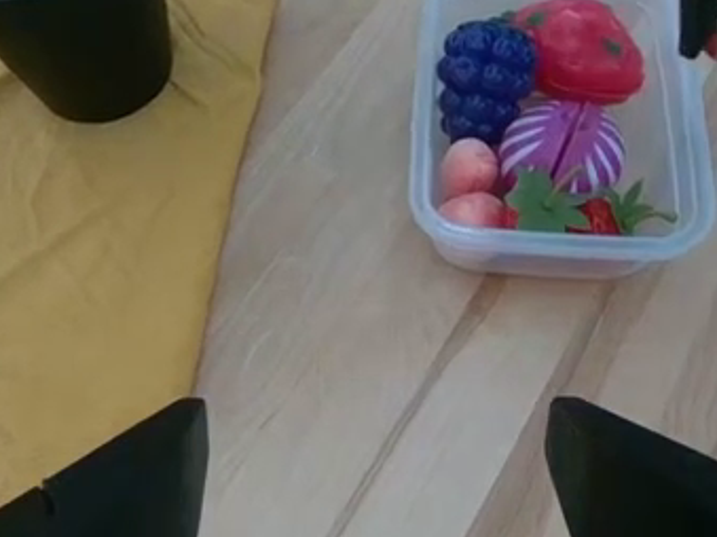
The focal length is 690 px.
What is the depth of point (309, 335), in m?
0.314
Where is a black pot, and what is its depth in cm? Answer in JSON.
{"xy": [77, 34], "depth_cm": 31.7}
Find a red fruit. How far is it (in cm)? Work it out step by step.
Location: (591, 68)
Edges: (537, 68), (629, 32)
Size in pixels = sqrt((629 - 537)^2 + (68 - 32)^2) = 99 px
True size: about 4.8 cm
Depth = focal length * true size / size in pixels = 690 * 4.8 / 99 = 33.5 cm
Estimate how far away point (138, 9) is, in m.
0.329
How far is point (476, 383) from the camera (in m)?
0.298
